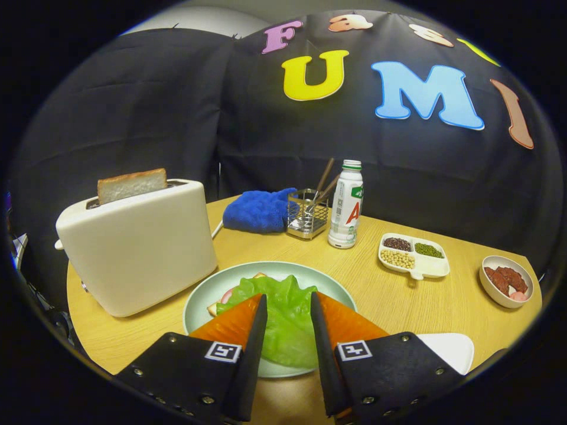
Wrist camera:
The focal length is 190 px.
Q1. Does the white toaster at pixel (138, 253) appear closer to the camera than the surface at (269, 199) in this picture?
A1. Yes.

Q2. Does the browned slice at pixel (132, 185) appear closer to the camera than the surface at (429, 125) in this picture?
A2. Yes.

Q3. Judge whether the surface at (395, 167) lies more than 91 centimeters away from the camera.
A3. No.

